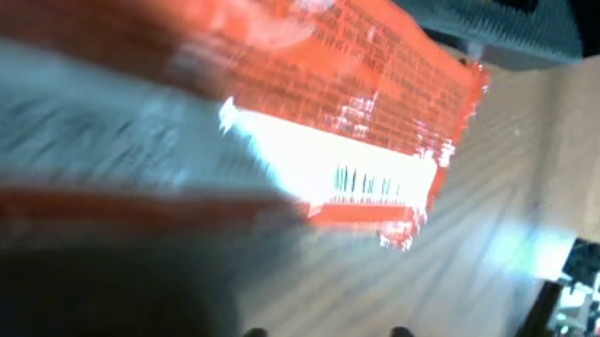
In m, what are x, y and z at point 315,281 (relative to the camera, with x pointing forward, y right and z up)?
(0.120, 0.004, -0.029)

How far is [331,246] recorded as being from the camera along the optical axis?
12.4 cm

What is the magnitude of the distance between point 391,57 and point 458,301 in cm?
17.5

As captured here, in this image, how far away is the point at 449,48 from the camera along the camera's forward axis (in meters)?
0.112

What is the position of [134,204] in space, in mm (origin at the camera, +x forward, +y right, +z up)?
(73, -25, -5)

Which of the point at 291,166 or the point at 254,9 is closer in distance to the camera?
the point at 254,9

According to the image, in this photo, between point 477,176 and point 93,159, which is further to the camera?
point 477,176

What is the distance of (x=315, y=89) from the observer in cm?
9.7

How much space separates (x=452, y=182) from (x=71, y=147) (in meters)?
0.158

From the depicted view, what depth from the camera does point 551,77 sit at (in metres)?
0.325

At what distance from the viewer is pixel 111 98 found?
0.067m

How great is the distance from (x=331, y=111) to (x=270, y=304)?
0.149ft

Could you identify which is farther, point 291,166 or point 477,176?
point 477,176

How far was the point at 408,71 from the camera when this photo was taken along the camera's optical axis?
0.362ft

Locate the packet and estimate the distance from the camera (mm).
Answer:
[349, 84], 102 mm

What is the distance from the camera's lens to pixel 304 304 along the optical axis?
0.118 m

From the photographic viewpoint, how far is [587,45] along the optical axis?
0.377 ft
